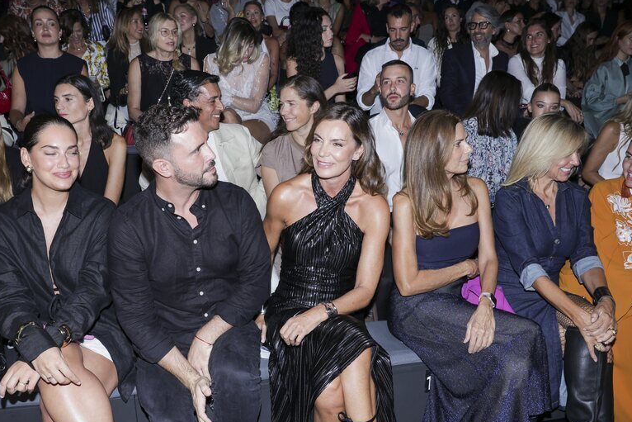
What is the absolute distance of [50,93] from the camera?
4348 millimetres

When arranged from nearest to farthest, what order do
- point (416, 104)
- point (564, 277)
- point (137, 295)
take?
1. point (137, 295)
2. point (564, 277)
3. point (416, 104)

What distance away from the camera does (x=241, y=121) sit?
183 inches

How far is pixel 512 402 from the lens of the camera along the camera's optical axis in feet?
8.16

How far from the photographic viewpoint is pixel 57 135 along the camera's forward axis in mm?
2470

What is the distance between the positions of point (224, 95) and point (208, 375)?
111 inches

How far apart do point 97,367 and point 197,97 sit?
1.83 m

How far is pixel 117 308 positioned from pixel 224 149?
148 centimetres

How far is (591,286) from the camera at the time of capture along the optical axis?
9.58 feet

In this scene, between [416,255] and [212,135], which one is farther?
[212,135]

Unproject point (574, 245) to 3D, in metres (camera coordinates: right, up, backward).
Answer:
(1.26, -0.17, -3.05)

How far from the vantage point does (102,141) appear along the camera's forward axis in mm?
3691

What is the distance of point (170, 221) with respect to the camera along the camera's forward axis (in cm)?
244

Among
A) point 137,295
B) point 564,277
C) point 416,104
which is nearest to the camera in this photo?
point 137,295

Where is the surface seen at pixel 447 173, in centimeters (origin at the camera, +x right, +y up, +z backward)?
(60, 17, -285)

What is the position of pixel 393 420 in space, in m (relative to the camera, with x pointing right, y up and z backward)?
(0.32, -0.87, -2.52)

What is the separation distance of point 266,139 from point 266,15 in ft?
9.89

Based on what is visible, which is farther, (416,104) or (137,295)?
(416,104)

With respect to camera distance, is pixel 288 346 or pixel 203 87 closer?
pixel 288 346

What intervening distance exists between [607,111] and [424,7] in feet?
11.7

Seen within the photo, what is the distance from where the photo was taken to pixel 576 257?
304 centimetres

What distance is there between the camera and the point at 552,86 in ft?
13.3

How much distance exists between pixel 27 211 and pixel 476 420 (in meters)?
2.03
